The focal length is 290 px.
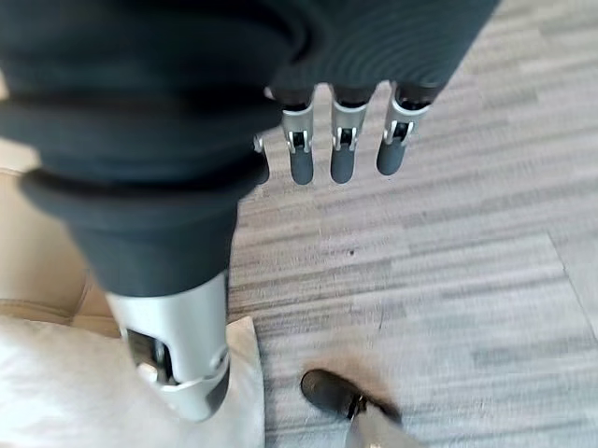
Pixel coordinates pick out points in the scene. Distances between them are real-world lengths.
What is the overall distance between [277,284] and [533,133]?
2.231 feet

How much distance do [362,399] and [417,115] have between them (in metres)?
0.535

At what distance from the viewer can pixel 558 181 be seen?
24.81 inches

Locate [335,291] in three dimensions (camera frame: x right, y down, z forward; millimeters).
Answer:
(105, 113, 624)

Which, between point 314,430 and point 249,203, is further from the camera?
point 249,203

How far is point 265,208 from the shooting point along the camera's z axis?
2.406ft

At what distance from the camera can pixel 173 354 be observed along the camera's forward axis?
70 mm

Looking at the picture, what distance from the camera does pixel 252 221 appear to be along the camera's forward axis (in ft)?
2.379

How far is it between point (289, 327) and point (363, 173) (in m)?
0.404

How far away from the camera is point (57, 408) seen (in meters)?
0.310

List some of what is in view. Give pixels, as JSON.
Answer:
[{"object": "white cushion", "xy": [56, 392]}]

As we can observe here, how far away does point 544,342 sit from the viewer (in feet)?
1.740

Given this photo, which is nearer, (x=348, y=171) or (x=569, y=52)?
(x=348, y=171)

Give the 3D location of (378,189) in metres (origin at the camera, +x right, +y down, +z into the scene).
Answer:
(0.218, -0.116, 0.697)

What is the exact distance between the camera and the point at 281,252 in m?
0.679

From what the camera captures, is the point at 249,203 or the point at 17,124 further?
the point at 249,203

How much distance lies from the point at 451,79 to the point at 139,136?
3.152 ft

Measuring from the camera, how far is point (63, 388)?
1.047ft
